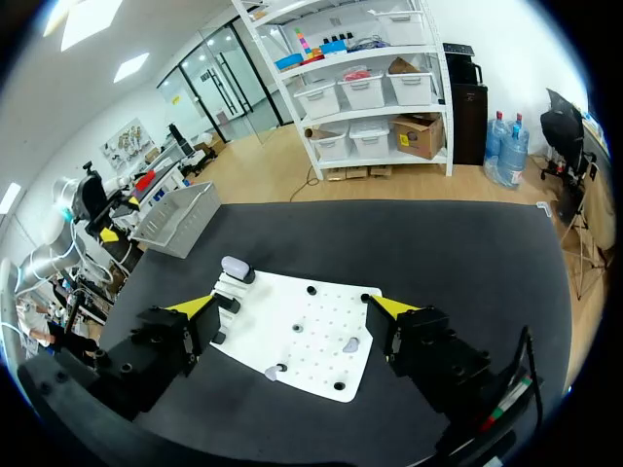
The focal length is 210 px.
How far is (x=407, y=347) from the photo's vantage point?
6.1 centimetres

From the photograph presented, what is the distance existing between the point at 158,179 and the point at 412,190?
2.059 meters

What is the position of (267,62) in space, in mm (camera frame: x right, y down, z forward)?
(-234, -1185, 1121)

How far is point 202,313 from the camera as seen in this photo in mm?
85

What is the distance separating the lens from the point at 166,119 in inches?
139.17

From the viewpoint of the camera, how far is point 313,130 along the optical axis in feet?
4.806

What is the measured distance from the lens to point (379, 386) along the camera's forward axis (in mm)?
173

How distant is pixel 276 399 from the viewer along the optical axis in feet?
0.652

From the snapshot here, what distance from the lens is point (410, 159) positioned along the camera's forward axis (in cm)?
134.3

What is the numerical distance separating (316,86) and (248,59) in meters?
2.396

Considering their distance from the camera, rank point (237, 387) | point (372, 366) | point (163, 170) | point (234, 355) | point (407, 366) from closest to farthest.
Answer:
point (407, 366)
point (372, 366)
point (237, 387)
point (234, 355)
point (163, 170)

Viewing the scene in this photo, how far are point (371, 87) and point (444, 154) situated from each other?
77.2 centimetres

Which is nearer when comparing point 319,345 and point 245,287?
point 319,345

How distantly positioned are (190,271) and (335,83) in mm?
1379

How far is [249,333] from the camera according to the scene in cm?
27.8

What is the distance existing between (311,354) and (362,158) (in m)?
1.569

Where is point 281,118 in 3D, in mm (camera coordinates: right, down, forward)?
(-327, -1995, 3396)

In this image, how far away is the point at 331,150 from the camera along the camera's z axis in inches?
62.32

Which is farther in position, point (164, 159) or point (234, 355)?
point (164, 159)

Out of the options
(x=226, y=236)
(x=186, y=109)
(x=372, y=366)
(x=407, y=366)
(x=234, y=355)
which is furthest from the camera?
(x=186, y=109)

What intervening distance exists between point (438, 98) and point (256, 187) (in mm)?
1952

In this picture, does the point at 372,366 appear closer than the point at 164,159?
Yes

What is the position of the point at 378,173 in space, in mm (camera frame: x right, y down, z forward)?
(639, -436, 1559)
